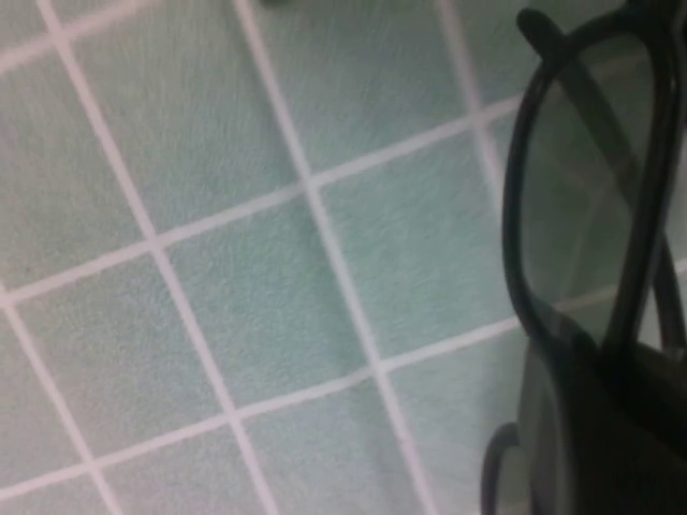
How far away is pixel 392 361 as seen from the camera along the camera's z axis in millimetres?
160

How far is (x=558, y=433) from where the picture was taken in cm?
10.3

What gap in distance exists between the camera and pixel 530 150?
0.481 ft

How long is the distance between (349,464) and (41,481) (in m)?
0.081

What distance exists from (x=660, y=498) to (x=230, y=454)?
4.74 inches

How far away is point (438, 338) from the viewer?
158 millimetres

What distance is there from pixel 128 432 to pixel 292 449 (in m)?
0.042

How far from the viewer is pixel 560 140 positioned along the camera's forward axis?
14.6cm

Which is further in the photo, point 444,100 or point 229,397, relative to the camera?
point 229,397

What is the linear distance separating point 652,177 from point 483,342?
2.10 inches

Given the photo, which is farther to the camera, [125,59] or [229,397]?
[229,397]

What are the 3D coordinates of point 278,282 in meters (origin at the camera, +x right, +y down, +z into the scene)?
(-0.013, 0.004, 0.155)

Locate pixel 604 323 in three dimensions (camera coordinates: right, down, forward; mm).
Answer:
(65, 14, 156)

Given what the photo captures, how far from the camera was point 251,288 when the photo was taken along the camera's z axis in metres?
0.156

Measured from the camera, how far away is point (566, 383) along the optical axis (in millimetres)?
99

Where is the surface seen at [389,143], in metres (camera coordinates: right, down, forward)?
(0.012, -0.028, 0.146)

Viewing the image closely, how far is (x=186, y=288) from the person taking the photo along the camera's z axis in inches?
6.16

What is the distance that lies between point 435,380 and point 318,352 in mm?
30

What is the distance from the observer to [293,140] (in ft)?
0.480

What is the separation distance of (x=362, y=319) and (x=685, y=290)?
0.251 ft
